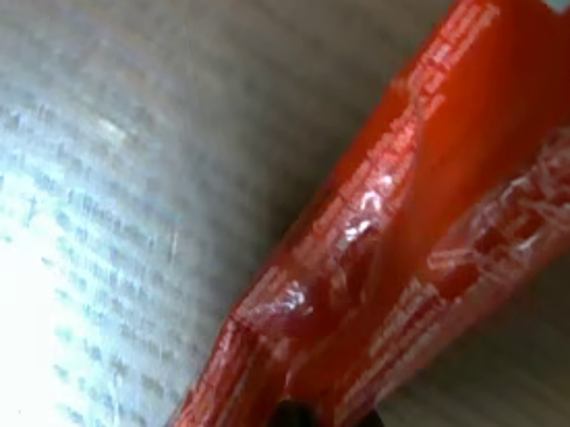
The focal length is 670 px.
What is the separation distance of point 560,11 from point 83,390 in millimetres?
84

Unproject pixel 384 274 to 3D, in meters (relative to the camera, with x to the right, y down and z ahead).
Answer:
(0.012, 0.007, 0.079)

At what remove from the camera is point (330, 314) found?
3.24 inches

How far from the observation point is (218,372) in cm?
9.0

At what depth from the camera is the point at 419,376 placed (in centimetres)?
10.5

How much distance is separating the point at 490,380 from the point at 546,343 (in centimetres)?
1.0

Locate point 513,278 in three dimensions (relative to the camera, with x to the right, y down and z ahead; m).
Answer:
(0.026, 0.008, 0.077)

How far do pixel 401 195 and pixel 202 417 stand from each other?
0.042 m

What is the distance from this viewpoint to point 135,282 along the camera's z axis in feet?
0.328

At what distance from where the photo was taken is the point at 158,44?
9.2 centimetres

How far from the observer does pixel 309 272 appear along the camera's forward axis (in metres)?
0.082

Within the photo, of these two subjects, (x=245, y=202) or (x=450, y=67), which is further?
(x=245, y=202)

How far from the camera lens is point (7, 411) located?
10.4 cm

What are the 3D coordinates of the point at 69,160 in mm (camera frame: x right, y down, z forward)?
(-30, -7, 95)

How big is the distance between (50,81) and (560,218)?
0.068 metres

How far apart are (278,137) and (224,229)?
1.5 cm

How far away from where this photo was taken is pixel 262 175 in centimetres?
9.6

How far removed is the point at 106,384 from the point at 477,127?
0.068 metres

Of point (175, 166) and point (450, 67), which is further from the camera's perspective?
point (175, 166)

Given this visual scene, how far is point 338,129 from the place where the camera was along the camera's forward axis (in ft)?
0.311
